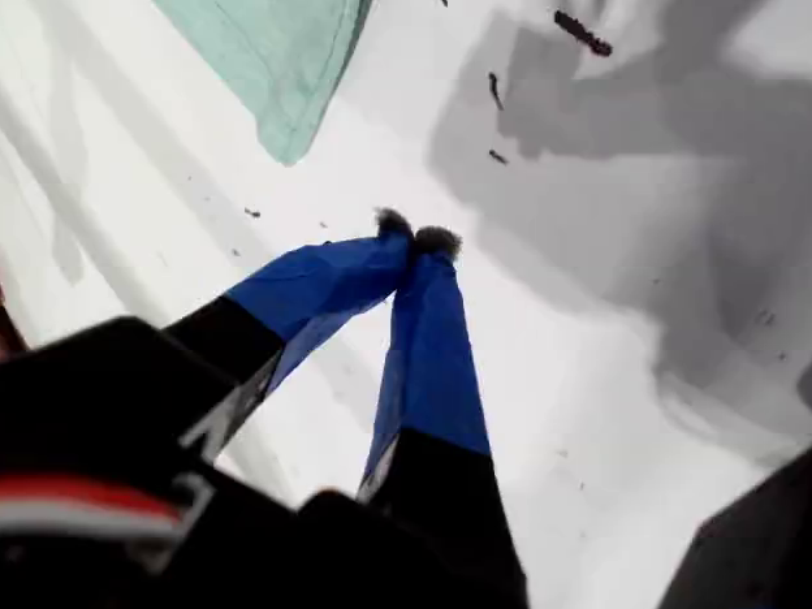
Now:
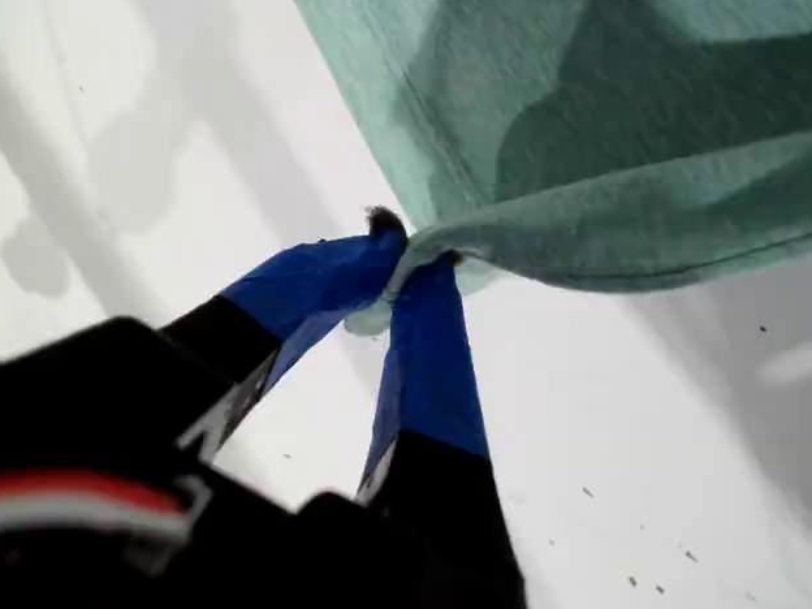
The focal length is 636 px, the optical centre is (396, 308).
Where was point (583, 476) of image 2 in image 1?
[309, 219]
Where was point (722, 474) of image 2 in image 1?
[360, 134]
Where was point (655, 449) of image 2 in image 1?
[321, 147]
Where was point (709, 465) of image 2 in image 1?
[350, 132]
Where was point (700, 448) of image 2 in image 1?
[338, 118]
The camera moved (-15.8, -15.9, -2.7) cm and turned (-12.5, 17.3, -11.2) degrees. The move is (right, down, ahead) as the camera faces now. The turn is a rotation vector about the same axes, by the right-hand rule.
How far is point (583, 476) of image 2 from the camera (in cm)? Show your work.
In image 1: (309, 219)
Lens distortion: small
Corrected for the turn = (309, 219) rotated by (12.5, -17.3, 11.2) degrees = (124, 16)
Parallax in y = 16 - 476 = -460 px
Pixels from centre = 16 - 308 = -292 px
Depth = (focal length * move down - pixels from centre * move ahead) / parallax = (636 * (-15.9) - (-292) * (-2.7)) / (-460) = (-10112.4 - 788.4) / (-460) = -10900.8 / (-460) = 23.7 cm
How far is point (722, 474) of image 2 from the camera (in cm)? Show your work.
In image 1: (360, 134)
Lens distortion: small
Corrected for the turn = (360, 134) rotated by (12.5, -17.3, 11.2) degrees = (201, -69)
Parallax in y = -69 - 474 = -543 px
Pixels from centre = -69 - 308 = -377 px
Depth = (focal length * move down - pixels from centre * move ahead) / parallax = (636 * (-15.9) - (-377) * (-2.7)) / (-543) = (-10112.4 - 1017.9) / (-543) = -11130.3 / (-543) = 20.5 cm
